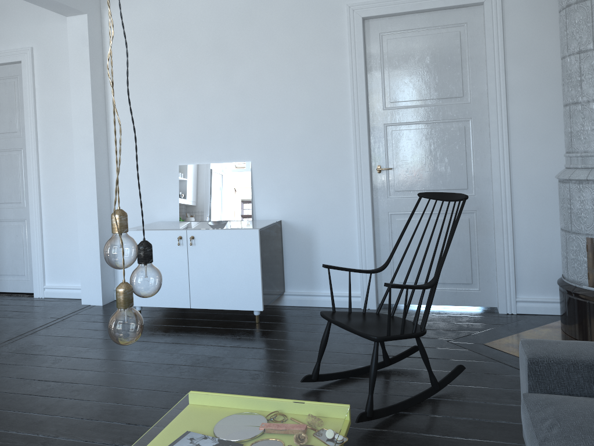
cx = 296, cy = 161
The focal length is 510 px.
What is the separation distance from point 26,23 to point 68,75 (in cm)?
73

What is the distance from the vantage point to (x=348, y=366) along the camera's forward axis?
119 inches

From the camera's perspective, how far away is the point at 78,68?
4666 millimetres

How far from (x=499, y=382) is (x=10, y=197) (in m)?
4.79

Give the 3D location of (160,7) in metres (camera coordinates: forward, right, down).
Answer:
(4.64, -1.24, -1.40)

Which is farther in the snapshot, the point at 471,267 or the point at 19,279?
the point at 19,279

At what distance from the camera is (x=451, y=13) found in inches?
157

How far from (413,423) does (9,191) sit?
461 centimetres

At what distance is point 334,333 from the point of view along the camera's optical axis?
11.8 ft

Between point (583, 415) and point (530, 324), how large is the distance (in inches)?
84.6

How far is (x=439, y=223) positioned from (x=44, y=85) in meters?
3.94

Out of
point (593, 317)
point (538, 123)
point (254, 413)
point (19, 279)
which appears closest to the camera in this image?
point (593, 317)

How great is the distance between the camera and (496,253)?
3.85 m

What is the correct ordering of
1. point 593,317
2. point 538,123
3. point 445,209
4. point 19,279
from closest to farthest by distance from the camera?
1. point 593,317
2. point 538,123
3. point 445,209
4. point 19,279

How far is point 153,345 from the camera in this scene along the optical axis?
3544mm

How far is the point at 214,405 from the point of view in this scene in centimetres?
817

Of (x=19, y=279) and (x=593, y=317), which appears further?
(x=19, y=279)

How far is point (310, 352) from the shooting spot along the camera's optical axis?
10.7 ft

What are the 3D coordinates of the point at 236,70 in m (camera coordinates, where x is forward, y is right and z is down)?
(4.45, -0.53, -0.80)

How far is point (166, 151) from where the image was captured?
4654 millimetres

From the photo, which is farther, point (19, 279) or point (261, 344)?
point (19, 279)

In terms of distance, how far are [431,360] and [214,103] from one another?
2.72m

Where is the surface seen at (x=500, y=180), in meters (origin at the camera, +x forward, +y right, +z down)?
(3.83, 1.53, 0.14)
